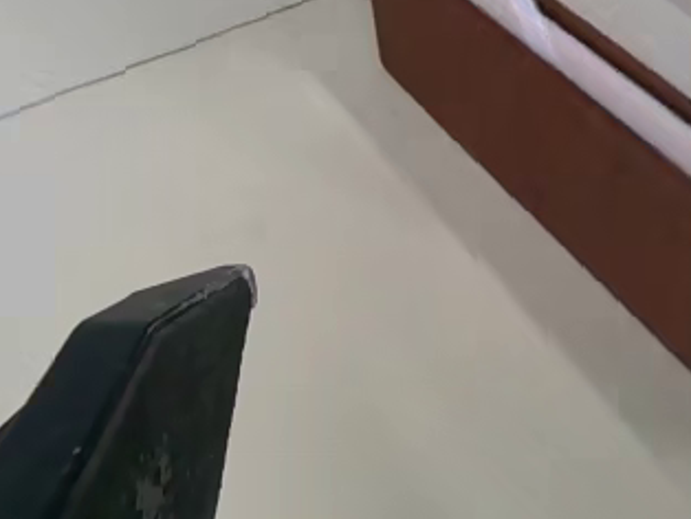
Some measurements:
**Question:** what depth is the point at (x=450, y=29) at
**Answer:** approximately 20.9 cm

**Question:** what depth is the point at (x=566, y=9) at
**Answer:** approximately 18.3 cm

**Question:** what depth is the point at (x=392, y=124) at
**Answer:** approximately 25.6 cm

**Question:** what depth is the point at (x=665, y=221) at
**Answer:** approximately 16.0 cm

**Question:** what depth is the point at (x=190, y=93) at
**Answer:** approximately 28.0 cm

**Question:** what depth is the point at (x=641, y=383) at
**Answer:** approximately 18.3 cm

